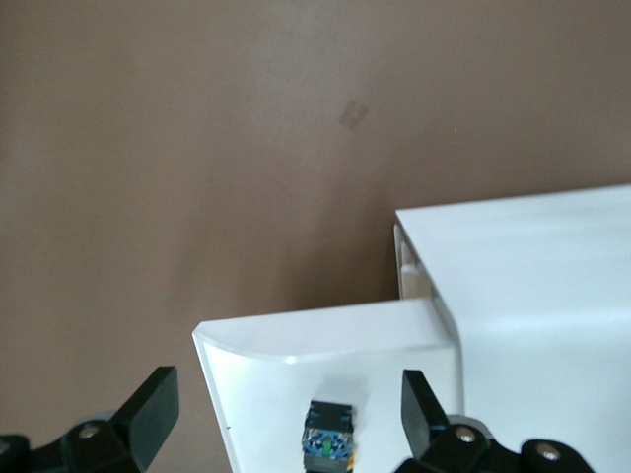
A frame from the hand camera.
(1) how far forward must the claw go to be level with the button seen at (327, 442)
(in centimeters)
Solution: Roughly 9.9 cm ahead of the tips.
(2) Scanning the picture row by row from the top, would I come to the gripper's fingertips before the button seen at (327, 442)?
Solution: Yes.
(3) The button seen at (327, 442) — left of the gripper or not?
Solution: No.
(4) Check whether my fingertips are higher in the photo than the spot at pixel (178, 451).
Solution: Yes.
